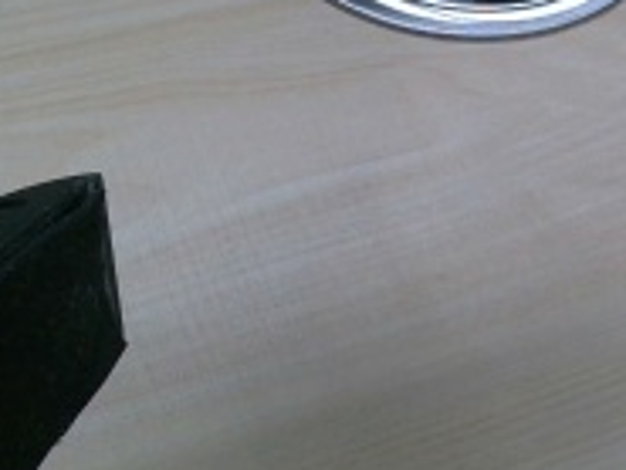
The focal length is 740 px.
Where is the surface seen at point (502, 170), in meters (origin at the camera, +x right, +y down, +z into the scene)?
(0.051, -0.017, 0.192)

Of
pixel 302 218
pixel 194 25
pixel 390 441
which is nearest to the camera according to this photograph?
pixel 390 441

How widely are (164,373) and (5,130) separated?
0.263ft

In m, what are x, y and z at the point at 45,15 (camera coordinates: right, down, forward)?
(-0.075, -0.063, 0.219)

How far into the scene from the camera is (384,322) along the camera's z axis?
0.179 meters

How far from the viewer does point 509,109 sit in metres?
0.199

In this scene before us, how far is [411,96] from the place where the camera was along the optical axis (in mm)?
202

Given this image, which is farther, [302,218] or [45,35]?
[45,35]

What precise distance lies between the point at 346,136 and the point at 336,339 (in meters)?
0.056

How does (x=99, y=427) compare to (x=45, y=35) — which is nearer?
(x=99, y=427)

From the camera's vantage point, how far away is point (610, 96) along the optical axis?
199mm

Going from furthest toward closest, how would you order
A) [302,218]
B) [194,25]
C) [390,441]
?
[194,25], [302,218], [390,441]

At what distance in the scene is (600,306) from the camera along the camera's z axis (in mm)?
177

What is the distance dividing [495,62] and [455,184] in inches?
1.63

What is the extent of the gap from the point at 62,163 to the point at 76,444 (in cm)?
7.1

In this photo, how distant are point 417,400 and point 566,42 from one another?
4.46 inches

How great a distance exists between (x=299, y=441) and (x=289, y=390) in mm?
12

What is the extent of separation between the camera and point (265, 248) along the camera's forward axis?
188mm

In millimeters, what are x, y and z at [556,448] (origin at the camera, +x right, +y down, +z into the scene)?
(56, 49, 165)

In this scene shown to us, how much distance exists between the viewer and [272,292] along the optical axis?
184 millimetres

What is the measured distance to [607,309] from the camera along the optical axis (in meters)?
0.176

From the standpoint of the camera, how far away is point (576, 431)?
0.545 ft

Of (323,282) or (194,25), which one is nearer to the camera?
(323,282)
